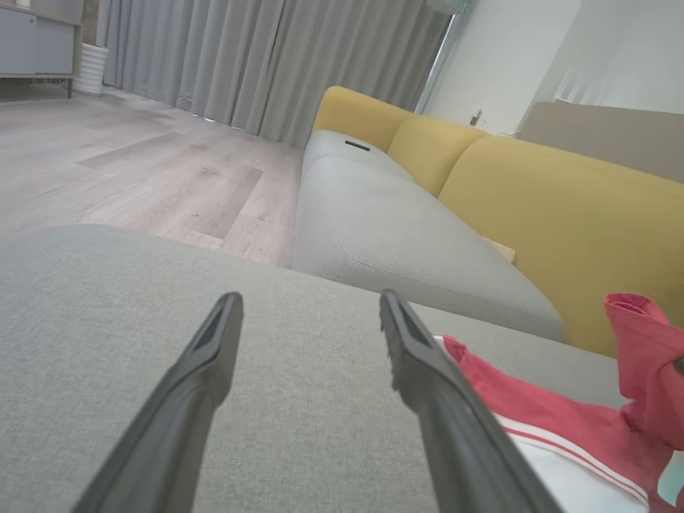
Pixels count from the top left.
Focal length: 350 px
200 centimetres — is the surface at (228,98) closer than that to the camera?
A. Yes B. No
B

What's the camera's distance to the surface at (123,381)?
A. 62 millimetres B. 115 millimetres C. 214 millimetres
C

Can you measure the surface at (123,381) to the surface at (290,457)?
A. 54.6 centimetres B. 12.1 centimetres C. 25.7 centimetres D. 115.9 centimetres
B

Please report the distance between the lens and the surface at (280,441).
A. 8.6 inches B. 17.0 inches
A

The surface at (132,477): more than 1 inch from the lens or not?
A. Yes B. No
A

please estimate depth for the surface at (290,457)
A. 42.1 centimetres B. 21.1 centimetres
B

